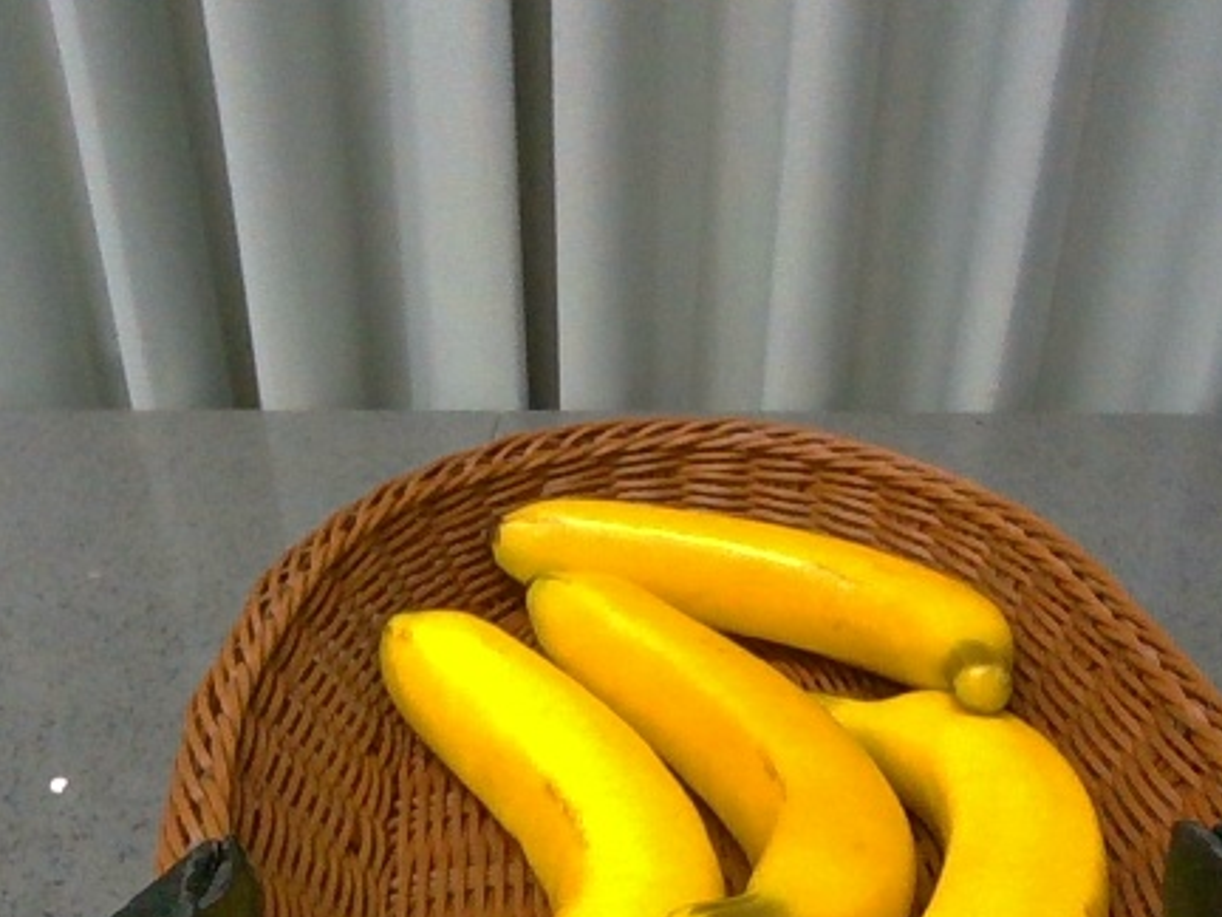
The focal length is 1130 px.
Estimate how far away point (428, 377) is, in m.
0.659
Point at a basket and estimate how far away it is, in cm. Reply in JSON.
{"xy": [403, 909], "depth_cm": 29.4}
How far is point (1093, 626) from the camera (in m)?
0.322
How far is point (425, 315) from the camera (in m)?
0.642
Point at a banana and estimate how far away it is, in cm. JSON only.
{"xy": [838, 598], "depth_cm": 36.3}
